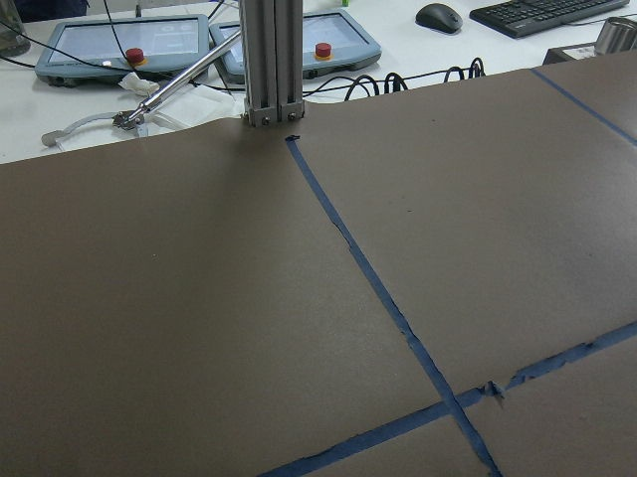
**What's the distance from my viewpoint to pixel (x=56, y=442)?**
11.8 in

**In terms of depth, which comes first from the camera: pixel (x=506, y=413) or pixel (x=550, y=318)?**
pixel (x=506, y=413)

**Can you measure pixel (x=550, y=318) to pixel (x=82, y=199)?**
17.5 in

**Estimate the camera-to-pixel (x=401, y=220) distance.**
17.9 in

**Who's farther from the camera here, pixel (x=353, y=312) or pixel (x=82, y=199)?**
pixel (x=82, y=199)

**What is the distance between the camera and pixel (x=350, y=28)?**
37.2 in

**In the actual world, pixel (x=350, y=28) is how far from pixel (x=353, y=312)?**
29.7 in

